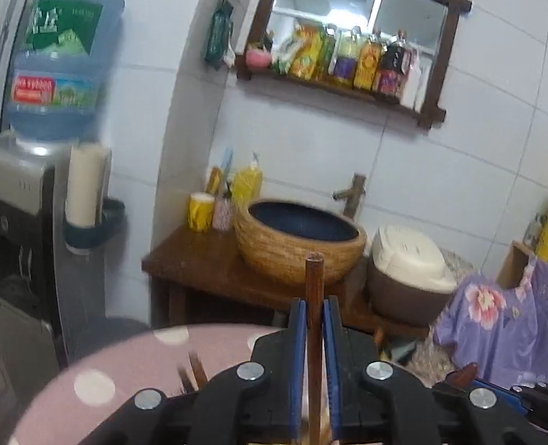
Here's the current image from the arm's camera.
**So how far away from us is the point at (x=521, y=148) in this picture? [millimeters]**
The point at (x=521, y=148) sits about 1037 millimeters away.

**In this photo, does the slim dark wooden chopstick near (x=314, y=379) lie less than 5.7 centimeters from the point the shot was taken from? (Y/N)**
N

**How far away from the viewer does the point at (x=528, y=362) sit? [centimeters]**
Estimated at 78 centimeters.

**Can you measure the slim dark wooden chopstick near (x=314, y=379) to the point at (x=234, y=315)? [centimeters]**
roughly 86 centimeters

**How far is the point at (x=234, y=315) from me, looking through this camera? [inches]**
Around 37 inches.

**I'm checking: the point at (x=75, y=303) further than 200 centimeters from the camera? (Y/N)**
N

